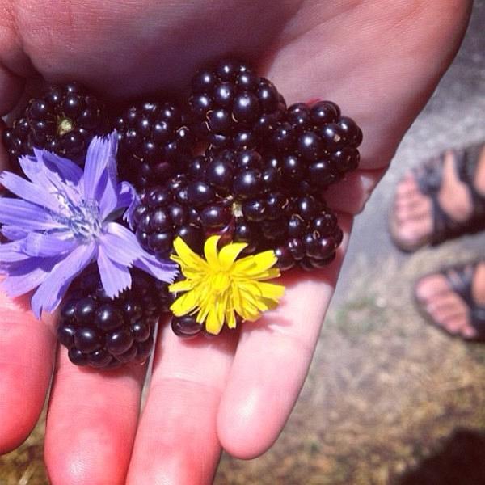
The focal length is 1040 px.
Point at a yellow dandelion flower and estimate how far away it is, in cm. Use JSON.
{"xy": [224, 284], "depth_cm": 20.2}
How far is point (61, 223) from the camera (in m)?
0.213
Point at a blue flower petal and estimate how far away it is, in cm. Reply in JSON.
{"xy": [61, 279], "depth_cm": 20.4}
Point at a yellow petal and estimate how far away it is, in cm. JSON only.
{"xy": [255, 263], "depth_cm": 20.1}
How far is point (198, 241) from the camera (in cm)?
20.1
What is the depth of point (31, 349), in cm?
19.9
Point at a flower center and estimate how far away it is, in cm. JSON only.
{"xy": [82, 218], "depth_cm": 21.2}
